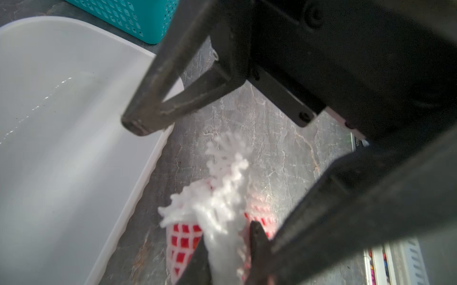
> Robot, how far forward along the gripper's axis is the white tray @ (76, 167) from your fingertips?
Around 77 millimetres to go.
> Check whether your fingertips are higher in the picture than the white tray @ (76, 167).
No.
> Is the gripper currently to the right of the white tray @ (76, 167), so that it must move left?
Yes
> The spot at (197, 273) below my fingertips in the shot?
Yes.
